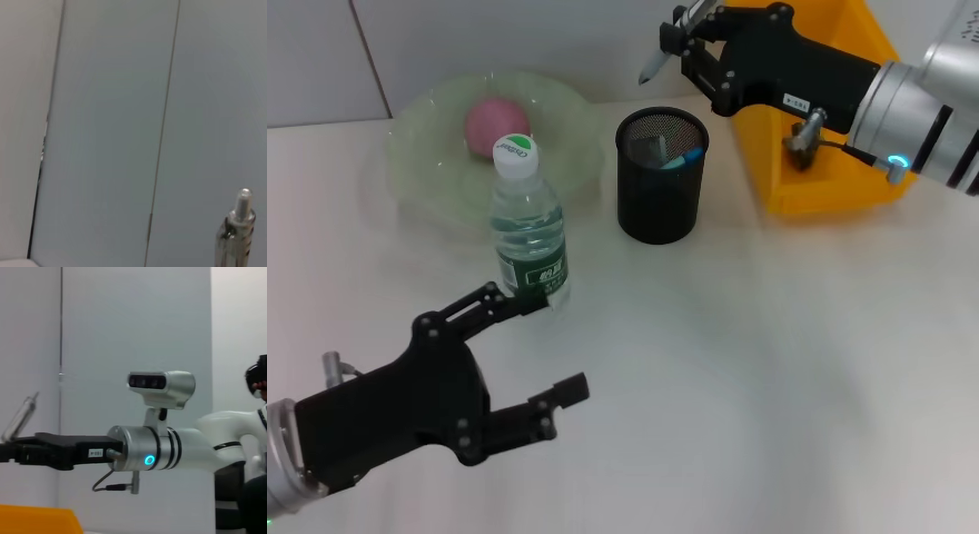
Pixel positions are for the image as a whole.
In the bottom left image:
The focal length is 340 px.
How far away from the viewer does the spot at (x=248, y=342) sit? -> ~278.8 cm
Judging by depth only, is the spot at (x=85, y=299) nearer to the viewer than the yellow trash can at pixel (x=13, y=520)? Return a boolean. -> false
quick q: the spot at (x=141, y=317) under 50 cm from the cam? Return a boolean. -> false
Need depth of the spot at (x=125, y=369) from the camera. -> ~87.4 cm
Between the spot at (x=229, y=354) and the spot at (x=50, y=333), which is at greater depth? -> the spot at (x=229, y=354)
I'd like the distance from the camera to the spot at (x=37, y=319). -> ~81.0 cm
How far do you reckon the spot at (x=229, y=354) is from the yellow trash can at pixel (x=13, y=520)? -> ~251.4 cm
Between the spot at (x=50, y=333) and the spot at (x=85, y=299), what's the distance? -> ~13.6 cm
